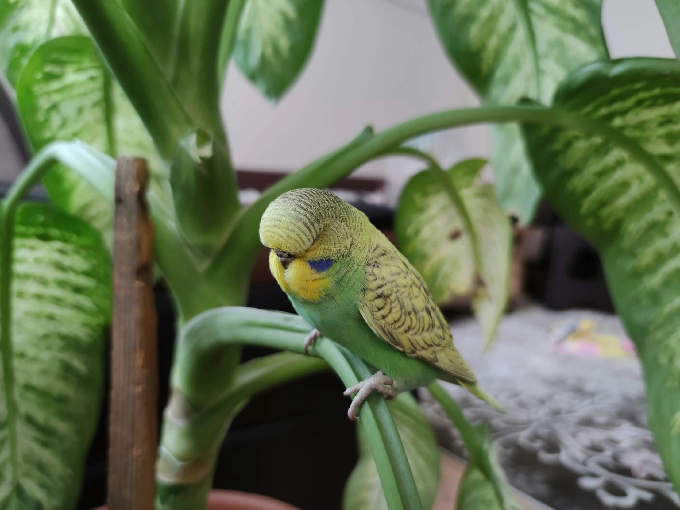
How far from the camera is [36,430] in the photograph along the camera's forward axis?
0.36 metres

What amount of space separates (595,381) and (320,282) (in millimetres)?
1309

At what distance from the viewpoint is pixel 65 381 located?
368 millimetres

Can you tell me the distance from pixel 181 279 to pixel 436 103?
2.45 metres

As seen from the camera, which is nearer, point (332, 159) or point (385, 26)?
point (332, 159)

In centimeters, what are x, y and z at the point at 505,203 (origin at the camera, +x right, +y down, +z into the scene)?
(19, -6, 47)

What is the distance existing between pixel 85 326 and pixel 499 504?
37cm

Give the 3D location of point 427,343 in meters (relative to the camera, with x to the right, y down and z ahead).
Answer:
(0.05, 0.05, 0.22)

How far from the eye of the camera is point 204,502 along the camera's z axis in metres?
0.35

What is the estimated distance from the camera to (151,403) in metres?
0.26

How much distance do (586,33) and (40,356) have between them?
0.57 metres

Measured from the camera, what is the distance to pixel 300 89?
2107 millimetres

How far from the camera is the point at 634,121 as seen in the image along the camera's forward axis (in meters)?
0.31

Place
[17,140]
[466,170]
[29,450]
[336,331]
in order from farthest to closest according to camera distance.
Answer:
[17,140] > [466,170] > [29,450] > [336,331]

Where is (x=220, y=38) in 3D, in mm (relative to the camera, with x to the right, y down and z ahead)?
(-85, -155, 300)

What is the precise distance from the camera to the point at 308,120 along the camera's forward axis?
217 cm

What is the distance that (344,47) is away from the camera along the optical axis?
2.12 meters

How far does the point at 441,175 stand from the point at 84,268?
0.36m

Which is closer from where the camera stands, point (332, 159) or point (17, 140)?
point (332, 159)

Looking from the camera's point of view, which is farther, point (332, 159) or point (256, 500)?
point (256, 500)

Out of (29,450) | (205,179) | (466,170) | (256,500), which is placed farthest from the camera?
(466,170)

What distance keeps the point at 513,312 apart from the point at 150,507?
219 cm

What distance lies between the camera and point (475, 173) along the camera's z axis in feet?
1.76
